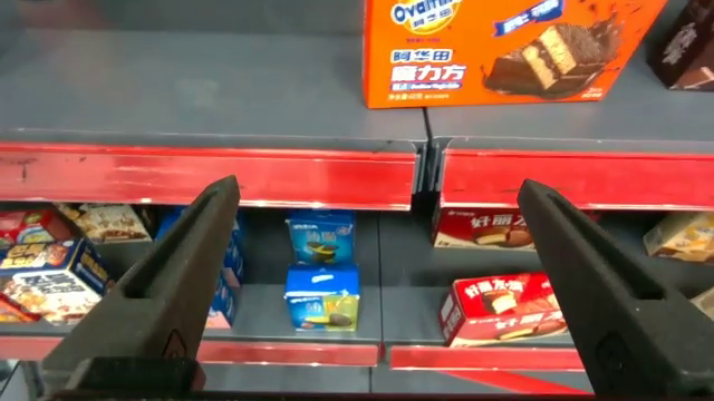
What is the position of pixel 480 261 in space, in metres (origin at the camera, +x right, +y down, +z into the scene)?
(0.228, 0.113, 0.658)

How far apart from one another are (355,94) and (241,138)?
92mm

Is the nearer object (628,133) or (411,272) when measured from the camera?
(628,133)

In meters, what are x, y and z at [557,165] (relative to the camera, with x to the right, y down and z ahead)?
(0.138, -0.023, 0.247)

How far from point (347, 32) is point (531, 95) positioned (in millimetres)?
171

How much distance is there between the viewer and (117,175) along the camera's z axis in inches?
9.85

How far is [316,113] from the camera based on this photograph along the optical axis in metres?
0.26

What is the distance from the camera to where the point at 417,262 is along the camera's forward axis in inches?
25.85

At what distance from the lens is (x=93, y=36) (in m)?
0.32

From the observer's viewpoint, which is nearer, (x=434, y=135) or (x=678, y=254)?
(x=434, y=135)

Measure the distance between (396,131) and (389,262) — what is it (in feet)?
1.44

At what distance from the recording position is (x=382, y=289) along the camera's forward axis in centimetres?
62.6

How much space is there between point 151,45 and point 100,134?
117 millimetres

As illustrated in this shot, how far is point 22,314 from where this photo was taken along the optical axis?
551 millimetres

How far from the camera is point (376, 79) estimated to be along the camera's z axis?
0.25 meters

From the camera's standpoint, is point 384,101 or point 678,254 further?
point 678,254

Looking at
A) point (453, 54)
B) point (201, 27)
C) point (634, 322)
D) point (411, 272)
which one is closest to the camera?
point (634, 322)

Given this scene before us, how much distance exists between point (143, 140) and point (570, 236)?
9.94 inches

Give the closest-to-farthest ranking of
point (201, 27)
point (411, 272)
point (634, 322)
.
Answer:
point (634, 322) → point (201, 27) → point (411, 272)

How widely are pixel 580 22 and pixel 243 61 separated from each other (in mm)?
246

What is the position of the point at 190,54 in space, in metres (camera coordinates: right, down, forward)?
(-0.140, -0.123, 0.309)

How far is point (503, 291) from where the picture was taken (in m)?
0.51

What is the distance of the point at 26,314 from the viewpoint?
55.2cm
